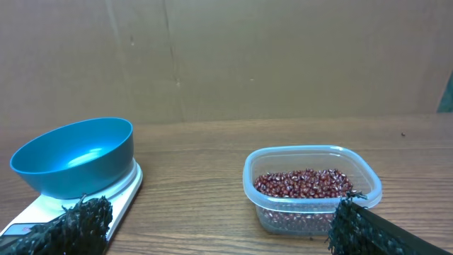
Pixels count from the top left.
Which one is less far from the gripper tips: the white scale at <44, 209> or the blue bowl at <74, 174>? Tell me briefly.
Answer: Pretty sure it's the blue bowl.
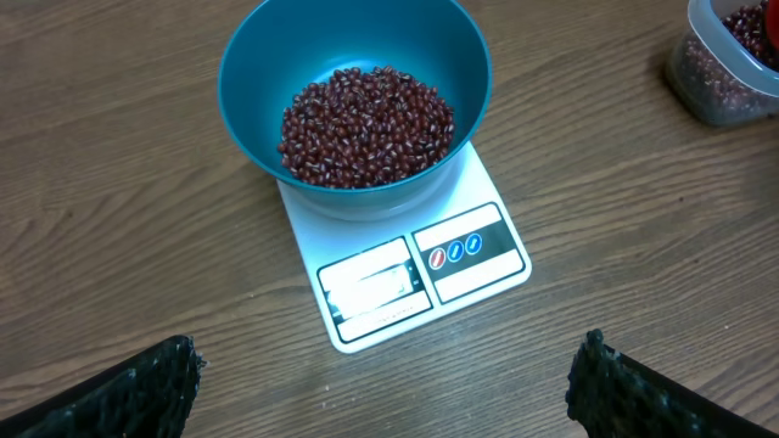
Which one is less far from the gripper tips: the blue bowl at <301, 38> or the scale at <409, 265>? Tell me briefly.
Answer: Pretty sure it's the scale.
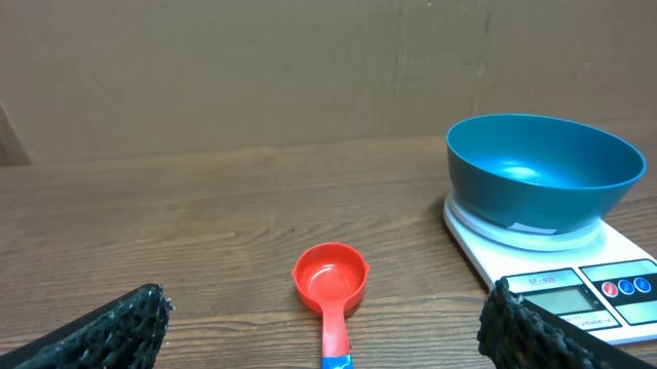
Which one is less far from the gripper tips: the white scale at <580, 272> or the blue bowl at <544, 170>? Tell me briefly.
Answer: Pretty sure it's the white scale.
